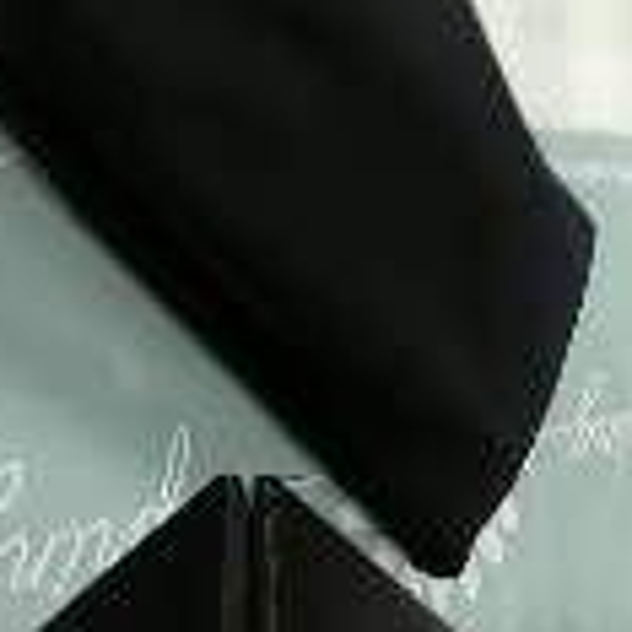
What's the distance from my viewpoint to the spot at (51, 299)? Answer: 376 mm.
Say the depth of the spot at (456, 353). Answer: 477 mm.
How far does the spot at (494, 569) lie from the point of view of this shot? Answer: 523 mm.
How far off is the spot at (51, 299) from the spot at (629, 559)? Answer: 331 mm.
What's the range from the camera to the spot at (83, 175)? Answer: 382 mm.
